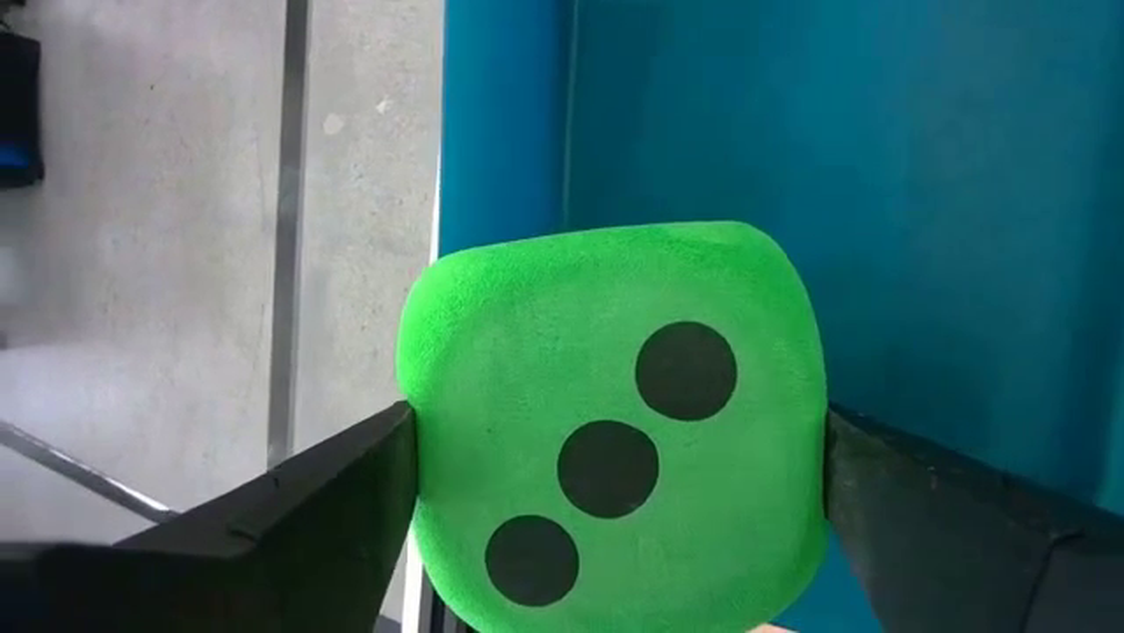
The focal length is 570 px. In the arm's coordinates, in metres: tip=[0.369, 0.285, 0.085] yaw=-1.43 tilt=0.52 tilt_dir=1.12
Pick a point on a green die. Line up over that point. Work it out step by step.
Green die: pixel (610, 357)
Going straight down, the gripper lands at: (619, 420)
Offset right in the picture ≈ 0.002 m
Offset up in the picture ≈ 0.014 m
Picture right, in the arm's axes = (cos(yaw), sin(yaw)) = (cos(-1.43), sin(-1.43)) = (0.140, -0.990)
Picture up, in the arm's axes = (-sin(yaw), cos(yaw)) = (0.990, 0.140)
Move = offset right * picture right + offset up * picture up = 0.002 * (0.140, -0.990) + 0.014 * (0.990, 0.140) = (0.014, 0.000) m
Goal = tip + move = (0.369, 0.285) + (0.014, 0.000) = (0.383, 0.285) m
Length of the move = sqrt(0.014^2 + 0.000^2) = 0.014 m
Lined up already (within 0.02 m)? 0.014 < 0.02, so yes
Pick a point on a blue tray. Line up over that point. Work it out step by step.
Blue tray: pixel (896, 129)
Going straight down, the gripper lands at: (619, 420)
Offset right in the picture ≈ 0.053 m
Offset up in the picture ≈ 0.071 m
Picture right, in the arm's axes = (cos(yaw), sin(yaw)) = (cos(-1.43), sin(-1.43)) = (0.140, -0.990)
Picture up, in the arm's axes = (-sin(yaw), cos(yaw)) = (0.990, 0.140)
Move = offset right * picture right + offset up * picture up = 0.053 * (0.140, -0.990) + 0.071 * (0.990, 0.140) = (0.078, -0.043) m
Goal = tip + move = (0.369, 0.285) + (0.078, -0.043) = (0.447, 0.242) m
Length of the move = sqrt(0.078^2 + (-0.043)^2) = 0.089 m
Lined up already (within 0.02 m)? 0.089 >= 0.02, so no
